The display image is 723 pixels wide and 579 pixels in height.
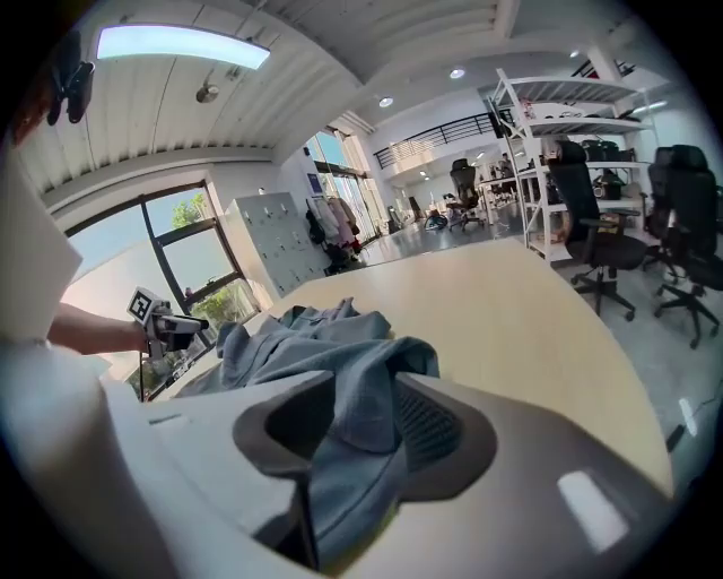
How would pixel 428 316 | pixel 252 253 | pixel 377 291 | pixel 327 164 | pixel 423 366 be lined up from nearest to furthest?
pixel 423 366, pixel 428 316, pixel 377 291, pixel 252 253, pixel 327 164

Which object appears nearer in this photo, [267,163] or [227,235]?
[227,235]

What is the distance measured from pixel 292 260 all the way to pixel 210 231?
1.308 metres

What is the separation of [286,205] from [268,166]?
1095mm

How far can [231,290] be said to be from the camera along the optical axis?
84.16 inches

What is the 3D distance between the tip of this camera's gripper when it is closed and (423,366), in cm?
9.2

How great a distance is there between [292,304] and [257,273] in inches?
68.37

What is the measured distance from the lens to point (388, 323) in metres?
0.278

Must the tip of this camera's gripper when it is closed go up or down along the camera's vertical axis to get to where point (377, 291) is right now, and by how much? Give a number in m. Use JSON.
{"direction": "up", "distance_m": 0.050}

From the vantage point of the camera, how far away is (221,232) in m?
1.952

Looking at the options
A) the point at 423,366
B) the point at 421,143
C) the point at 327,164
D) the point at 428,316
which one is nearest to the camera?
the point at 423,366

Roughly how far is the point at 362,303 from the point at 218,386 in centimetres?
37.8

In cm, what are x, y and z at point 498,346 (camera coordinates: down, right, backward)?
(6.8, 16.4, -16.8)

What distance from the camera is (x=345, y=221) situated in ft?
10.860

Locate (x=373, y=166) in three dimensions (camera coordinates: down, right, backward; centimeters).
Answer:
(-459.0, 38.5, -550.5)

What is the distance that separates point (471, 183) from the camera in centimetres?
235.1

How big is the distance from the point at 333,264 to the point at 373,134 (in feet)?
20.014

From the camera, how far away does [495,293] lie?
0.257 meters

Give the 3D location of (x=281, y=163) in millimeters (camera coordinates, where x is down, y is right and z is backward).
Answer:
(-2325, -1486, -2516)

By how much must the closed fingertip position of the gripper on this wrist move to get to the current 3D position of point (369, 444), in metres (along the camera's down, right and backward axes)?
(0.080, 0.013, -0.009)

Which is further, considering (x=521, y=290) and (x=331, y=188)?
(x=331, y=188)

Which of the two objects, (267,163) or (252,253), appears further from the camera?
(267,163)

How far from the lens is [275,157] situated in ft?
7.918

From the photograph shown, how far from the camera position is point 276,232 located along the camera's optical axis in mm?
2024

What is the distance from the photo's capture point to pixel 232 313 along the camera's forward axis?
2.123 metres

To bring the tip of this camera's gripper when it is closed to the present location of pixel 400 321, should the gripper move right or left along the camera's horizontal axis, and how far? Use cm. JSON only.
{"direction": "right", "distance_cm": 7.4}

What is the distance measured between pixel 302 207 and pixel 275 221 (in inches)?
43.53
